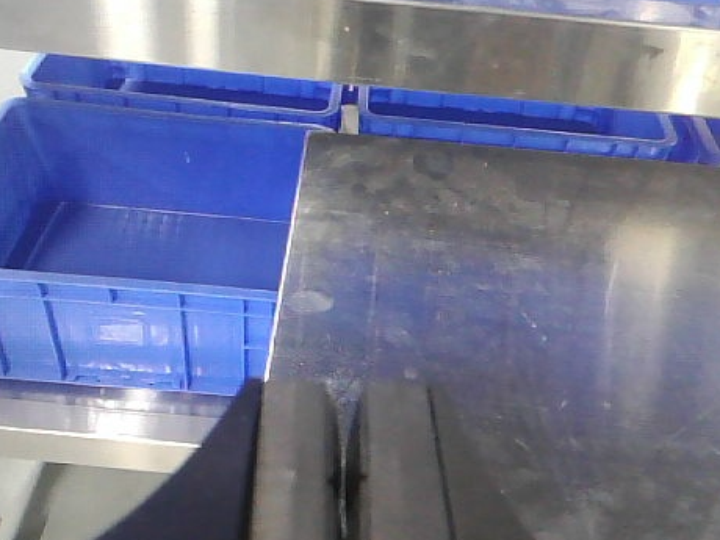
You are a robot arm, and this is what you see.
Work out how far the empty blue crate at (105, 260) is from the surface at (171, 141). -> 7.1 inches.
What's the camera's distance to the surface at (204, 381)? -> 33.8 inches.
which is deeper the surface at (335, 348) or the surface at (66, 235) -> The surface at (66, 235).
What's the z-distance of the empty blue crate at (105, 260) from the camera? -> 39.6 inches.
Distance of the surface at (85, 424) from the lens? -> 32.6 inches.
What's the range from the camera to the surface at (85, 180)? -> 41.8 inches.
